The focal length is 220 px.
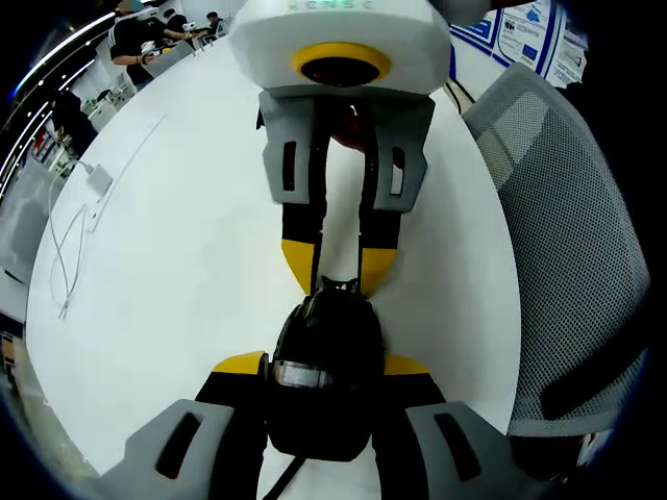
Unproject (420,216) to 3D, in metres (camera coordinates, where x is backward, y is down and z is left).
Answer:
(-0.194, -0.035, -0.086)

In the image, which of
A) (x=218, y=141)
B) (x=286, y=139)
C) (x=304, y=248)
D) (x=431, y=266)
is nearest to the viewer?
(x=286, y=139)

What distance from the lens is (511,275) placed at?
0.166 metres

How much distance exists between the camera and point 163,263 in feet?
0.596

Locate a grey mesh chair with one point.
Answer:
(562, 240)

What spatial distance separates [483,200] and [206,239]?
0.963 ft

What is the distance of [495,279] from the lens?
166 millimetres

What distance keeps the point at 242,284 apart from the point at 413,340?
0.477 feet

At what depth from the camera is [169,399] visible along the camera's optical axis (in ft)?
0.420

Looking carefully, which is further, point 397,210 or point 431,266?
point 431,266

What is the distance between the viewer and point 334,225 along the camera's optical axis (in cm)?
19.1

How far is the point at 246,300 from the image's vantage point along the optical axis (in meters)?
0.168

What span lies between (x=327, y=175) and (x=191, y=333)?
0.198 metres

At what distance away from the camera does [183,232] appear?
19.4 cm

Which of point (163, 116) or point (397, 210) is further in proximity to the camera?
point (163, 116)

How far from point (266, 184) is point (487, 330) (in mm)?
255

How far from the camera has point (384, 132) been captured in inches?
3.72

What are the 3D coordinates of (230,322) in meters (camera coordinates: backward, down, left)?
(-0.160, 0.056, 0.079)
